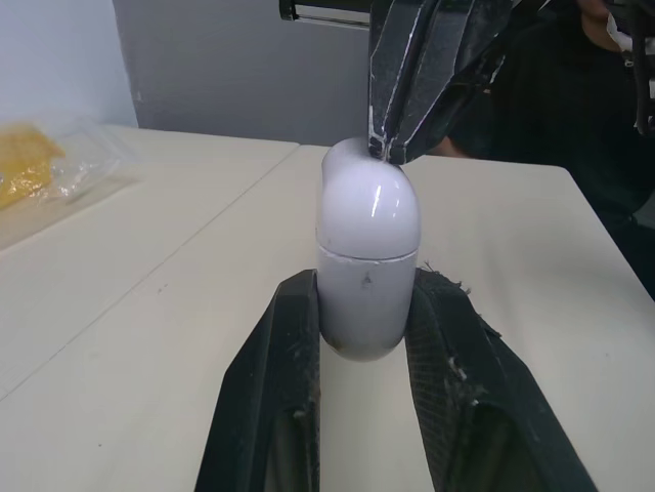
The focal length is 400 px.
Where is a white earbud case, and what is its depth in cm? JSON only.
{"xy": [367, 262], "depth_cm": 7.2}
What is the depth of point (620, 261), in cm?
32.6
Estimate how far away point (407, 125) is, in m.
0.078
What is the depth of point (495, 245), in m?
0.349
